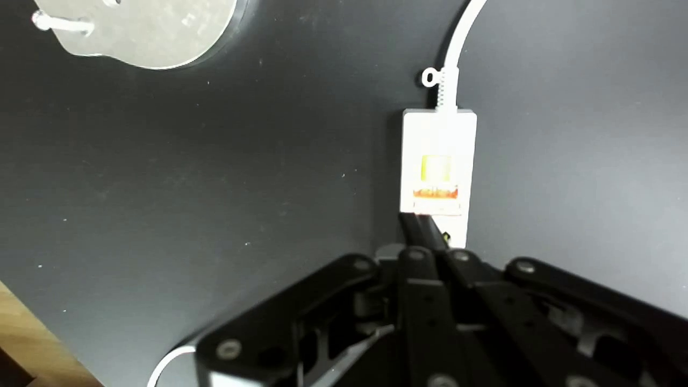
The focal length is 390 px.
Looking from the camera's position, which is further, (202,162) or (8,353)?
(8,353)

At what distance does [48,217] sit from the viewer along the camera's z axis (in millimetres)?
381

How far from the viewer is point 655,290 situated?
12.77 inches

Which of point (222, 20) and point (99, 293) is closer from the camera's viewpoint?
point (222, 20)

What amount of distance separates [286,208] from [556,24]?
0.815 ft

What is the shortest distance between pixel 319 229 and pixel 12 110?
29.6cm

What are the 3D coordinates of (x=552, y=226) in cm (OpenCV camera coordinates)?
(16.8, 2.5, 32.0)

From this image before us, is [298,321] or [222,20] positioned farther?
[222,20]

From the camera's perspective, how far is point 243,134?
33.0 cm

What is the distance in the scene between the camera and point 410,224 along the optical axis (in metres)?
0.15

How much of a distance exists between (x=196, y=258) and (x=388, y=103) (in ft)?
0.75

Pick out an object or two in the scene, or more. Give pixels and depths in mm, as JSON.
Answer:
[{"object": "switch", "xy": [437, 169], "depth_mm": 282}, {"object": "peg", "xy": [151, 29], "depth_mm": 295}]

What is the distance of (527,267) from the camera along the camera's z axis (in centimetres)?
12.0

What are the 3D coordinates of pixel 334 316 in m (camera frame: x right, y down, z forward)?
(-0.003, 0.033, 0.109)

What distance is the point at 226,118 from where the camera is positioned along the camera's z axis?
328mm

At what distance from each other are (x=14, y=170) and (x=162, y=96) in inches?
6.87

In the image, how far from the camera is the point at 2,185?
0.38m

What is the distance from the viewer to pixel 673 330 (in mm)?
94
